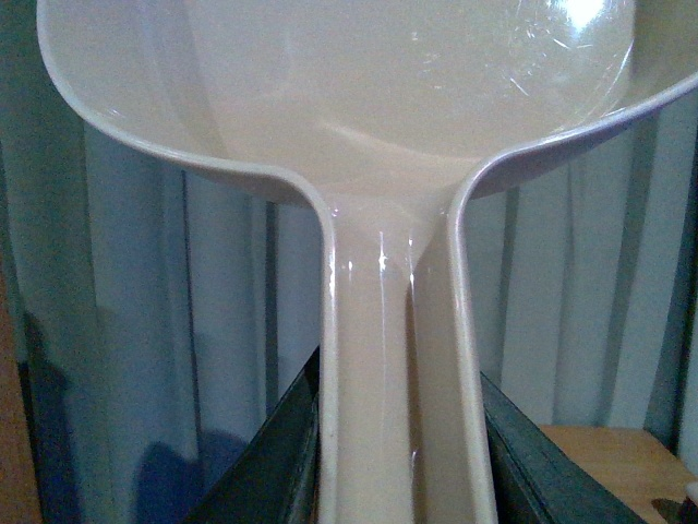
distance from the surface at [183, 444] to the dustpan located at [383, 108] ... 0.71 m
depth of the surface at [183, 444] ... 0.71 m
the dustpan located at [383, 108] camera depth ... 0.16 m
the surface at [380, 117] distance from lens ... 0.16 m
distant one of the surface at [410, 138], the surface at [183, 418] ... the surface at [183, 418]
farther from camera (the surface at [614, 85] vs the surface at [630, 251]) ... the surface at [630, 251]
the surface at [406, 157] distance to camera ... 0.16 m
